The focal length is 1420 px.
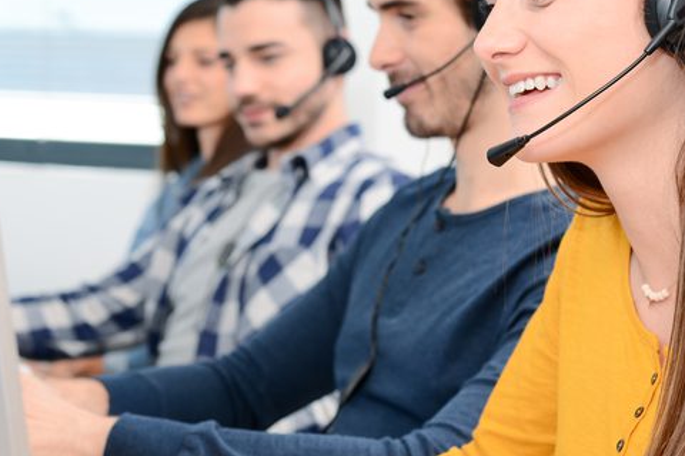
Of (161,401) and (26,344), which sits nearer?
(161,401)

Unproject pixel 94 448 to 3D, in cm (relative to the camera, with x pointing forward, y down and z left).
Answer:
(134, 21, 24)

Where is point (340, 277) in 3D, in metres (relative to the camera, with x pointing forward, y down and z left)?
(1.81, 0.06, 0.00)

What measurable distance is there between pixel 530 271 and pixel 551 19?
467mm

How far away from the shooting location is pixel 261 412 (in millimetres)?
1800

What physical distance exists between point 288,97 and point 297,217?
12.6 inches

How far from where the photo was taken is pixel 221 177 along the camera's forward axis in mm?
2894

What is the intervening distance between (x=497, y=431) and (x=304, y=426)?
0.98 meters

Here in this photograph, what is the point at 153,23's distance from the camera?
3486 mm

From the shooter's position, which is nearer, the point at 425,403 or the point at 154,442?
the point at 154,442

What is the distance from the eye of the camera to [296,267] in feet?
7.64

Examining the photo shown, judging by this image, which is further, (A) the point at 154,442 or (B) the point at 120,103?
(B) the point at 120,103

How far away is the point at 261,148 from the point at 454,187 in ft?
3.51

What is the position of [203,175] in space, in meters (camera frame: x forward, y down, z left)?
(3.07, -0.11, 0.30)

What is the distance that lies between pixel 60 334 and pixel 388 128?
793 mm

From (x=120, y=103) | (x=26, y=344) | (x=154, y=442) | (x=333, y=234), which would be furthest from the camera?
(x=120, y=103)

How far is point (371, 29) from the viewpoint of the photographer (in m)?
2.97

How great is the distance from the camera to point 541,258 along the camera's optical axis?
1502 mm

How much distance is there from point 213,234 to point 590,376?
1620 mm

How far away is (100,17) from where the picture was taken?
3.50 metres

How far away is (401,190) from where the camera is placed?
1.79 m

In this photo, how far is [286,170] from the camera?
100 inches

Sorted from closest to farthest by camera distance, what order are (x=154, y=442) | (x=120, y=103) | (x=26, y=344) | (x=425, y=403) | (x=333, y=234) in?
1. (x=154, y=442)
2. (x=425, y=403)
3. (x=333, y=234)
4. (x=26, y=344)
5. (x=120, y=103)
